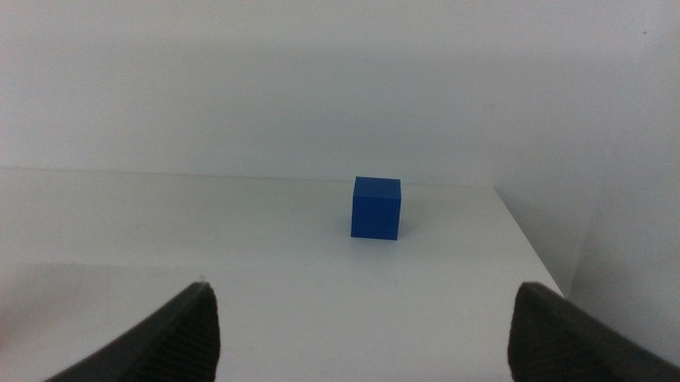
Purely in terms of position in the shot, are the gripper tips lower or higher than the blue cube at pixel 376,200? In the shot, the gripper tips appear lower than the blue cube at pixel 376,200.
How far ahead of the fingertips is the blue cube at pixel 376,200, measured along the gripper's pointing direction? Around 0.360 m forward.
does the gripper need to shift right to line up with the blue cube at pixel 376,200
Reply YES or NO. YES
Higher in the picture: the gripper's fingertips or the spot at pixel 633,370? In the picture, the gripper's fingertips appear higher than the spot at pixel 633,370.
